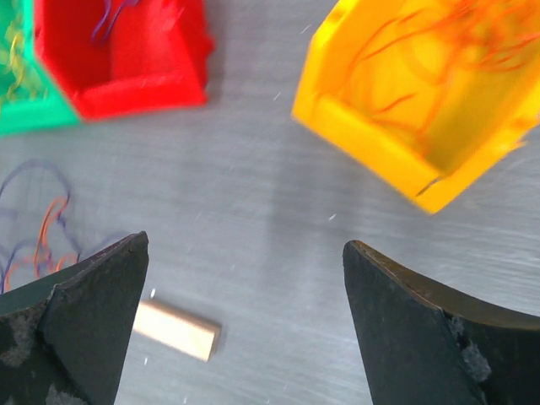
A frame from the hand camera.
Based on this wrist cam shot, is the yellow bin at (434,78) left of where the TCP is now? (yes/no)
No
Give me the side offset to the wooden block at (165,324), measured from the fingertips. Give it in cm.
Left by 7.0 cm
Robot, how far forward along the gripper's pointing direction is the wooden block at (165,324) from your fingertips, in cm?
3.6 cm
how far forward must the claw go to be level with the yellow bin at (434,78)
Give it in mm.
154 mm
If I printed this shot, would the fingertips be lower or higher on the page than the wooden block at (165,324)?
Higher
